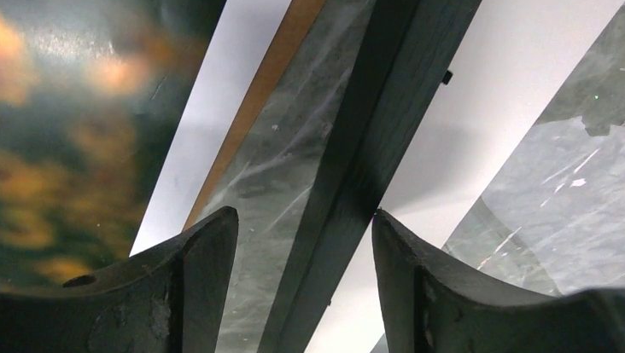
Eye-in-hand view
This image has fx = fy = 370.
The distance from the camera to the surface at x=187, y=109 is 12.8 centimetres.
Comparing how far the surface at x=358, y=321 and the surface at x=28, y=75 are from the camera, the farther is the surface at x=358, y=321.
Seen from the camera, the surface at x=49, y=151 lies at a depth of 13.0 centimetres.
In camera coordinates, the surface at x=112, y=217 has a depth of 15.5 centimetres.
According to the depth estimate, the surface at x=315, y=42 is 12.2 centimetres from the camera.
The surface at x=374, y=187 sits 14.1 centimetres from the camera.
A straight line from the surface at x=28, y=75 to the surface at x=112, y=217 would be 6.4 centimetres long.
